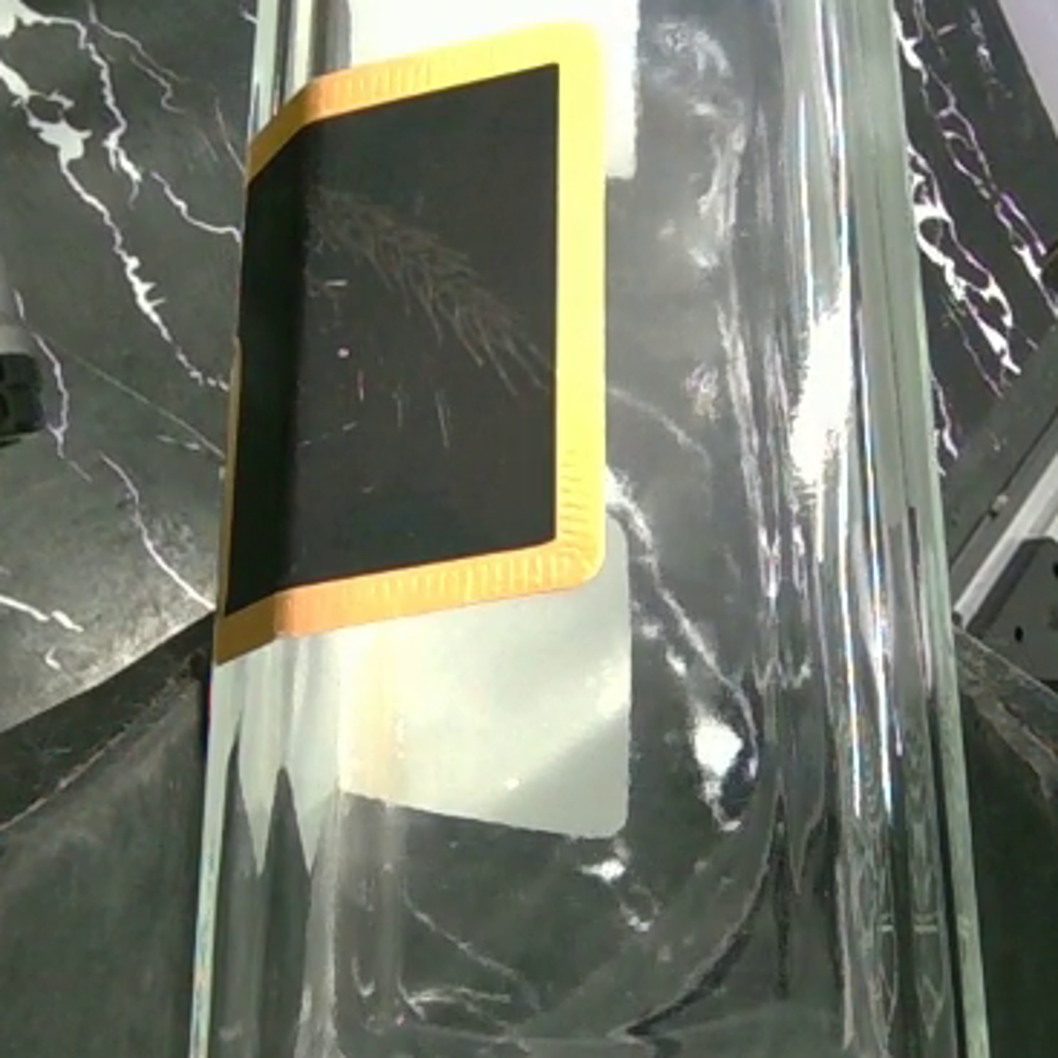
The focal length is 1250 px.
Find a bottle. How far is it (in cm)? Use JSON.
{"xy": [589, 921], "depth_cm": 9.5}
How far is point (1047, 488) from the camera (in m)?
0.529
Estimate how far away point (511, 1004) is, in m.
0.094
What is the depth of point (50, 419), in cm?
26.3
